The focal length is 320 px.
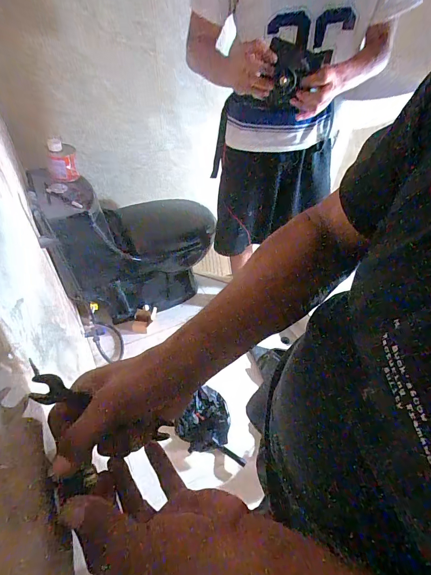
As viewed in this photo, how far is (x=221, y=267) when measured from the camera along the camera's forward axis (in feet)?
5.704

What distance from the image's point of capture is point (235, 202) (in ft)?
3.622

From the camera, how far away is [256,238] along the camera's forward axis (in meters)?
1.229

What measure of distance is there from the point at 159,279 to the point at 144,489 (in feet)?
3.735

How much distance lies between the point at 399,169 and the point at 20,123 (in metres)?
1.144

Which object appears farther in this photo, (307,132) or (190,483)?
(190,483)

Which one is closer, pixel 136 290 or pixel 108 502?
pixel 108 502

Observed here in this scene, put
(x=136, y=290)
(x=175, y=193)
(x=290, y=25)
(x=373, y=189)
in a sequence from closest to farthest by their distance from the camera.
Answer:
(x=373, y=189)
(x=290, y=25)
(x=136, y=290)
(x=175, y=193)

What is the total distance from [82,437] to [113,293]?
1.064 metres

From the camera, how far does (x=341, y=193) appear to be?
33.0 cm

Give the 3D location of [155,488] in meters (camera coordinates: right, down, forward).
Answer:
(-0.058, 0.193, 0.312)

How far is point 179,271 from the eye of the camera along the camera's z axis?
144.4 centimetres

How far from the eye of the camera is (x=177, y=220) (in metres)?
1.392

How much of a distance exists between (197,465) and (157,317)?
0.646 meters

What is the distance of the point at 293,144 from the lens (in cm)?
94.5

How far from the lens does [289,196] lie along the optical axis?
113.1 cm

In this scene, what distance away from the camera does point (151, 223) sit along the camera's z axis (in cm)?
129.8

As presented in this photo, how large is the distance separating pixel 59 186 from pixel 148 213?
1.129 ft

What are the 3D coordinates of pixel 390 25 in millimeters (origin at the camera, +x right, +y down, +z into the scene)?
(416, -622, 770)

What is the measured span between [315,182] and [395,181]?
2.844 feet

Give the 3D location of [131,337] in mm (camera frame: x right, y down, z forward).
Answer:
(-379, 227, 1464)

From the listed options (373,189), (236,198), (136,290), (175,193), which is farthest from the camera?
(175,193)

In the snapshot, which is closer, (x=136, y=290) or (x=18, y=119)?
(x=18, y=119)
